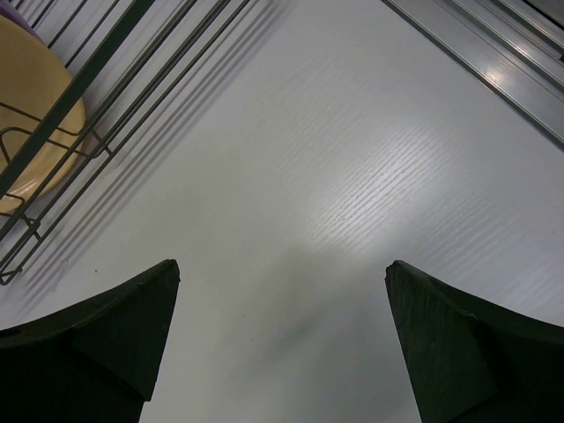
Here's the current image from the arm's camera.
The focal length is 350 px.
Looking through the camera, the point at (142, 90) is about 12.3 inches away.
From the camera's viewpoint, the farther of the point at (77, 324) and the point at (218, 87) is the point at (218, 87).
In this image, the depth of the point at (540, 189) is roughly 9.1 inches.
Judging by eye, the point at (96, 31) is 12.9 inches from the camera.
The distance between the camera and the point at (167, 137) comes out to 12.2 inches.
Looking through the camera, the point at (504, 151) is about 9.4 inches away.
